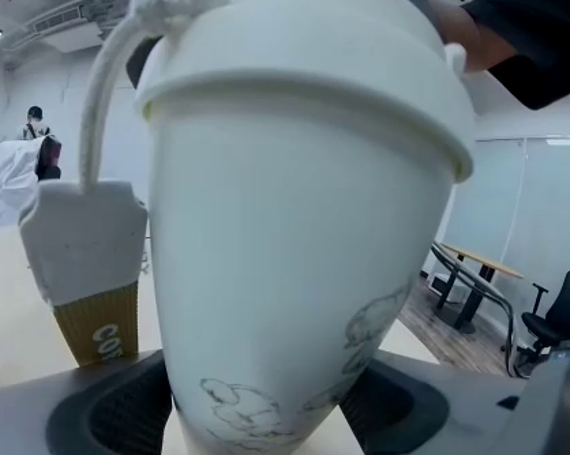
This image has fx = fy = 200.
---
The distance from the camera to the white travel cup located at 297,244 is 59 mm.
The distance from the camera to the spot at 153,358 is 90 mm.
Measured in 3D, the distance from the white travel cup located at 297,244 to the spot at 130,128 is 3376 mm.
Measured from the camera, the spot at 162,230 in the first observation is 68 mm away.
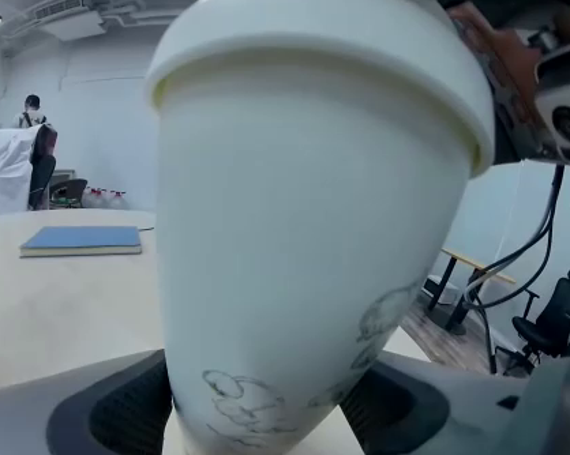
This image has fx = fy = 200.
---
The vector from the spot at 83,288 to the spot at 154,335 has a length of 130 mm.
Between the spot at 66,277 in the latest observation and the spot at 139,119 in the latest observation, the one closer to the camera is the spot at 66,277 in the latest observation.
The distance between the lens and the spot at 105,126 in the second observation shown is 2146 mm.
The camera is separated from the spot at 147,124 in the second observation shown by 2292 mm.
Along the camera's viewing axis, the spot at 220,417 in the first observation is 79 mm out.
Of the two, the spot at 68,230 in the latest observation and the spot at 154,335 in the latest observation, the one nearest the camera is the spot at 154,335 in the latest observation.
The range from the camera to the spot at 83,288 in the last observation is 177 mm.
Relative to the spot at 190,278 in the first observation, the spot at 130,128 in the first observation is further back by 2223 mm.
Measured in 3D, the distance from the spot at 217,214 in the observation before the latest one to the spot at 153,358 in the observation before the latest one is 102 mm.
